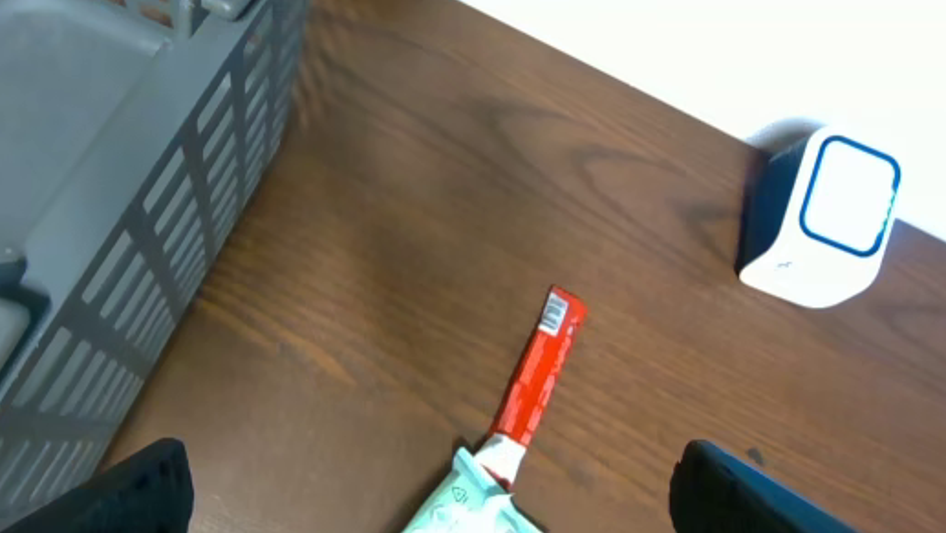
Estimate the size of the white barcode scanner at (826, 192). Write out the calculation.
True size ≈ 13.7 cm
Endpoints: (793, 301), (844, 134)
Apparent size = √((844 - 793)² + (301 - 134)²) = 175 px
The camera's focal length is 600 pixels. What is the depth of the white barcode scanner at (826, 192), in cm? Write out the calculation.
Depth = focal length × true size / apparent size = 600 × 13.7 / 175 = 47.0 cm
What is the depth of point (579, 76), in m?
0.542
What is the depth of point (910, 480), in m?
0.474
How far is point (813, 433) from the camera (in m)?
0.470
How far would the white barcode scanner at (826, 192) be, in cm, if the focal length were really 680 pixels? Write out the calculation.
Depth = focal length × true size / apparent size = 680 × 13.7 / 175 = 53.2 cm
